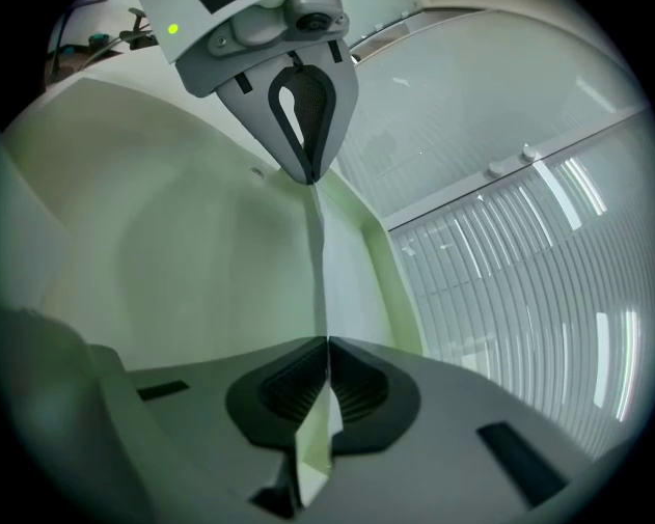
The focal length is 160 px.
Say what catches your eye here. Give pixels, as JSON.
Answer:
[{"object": "sheet", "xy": [316, 270]}]

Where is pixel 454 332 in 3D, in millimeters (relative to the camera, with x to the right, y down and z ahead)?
(233, 131, 229)

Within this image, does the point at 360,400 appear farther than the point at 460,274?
No

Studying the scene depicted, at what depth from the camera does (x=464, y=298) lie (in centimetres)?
23.0

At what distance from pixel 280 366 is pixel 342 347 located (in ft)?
0.14

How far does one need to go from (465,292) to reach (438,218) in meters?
0.16

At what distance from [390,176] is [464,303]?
0.34 meters

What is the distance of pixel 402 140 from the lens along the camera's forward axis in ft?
1.19

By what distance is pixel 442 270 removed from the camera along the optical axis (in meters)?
0.27

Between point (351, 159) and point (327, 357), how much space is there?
552mm

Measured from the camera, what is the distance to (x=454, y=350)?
22.0cm

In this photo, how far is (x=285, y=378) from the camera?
0.06 meters

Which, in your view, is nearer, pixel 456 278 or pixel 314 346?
pixel 314 346

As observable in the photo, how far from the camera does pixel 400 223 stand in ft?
1.04

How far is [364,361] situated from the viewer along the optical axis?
0.07 metres

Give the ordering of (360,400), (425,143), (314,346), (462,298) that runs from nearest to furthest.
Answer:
(360,400) < (314,346) < (462,298) < (425,143)

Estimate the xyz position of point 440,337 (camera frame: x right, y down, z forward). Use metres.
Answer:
(0.214, 0.144, 0.242)

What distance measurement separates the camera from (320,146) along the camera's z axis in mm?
108
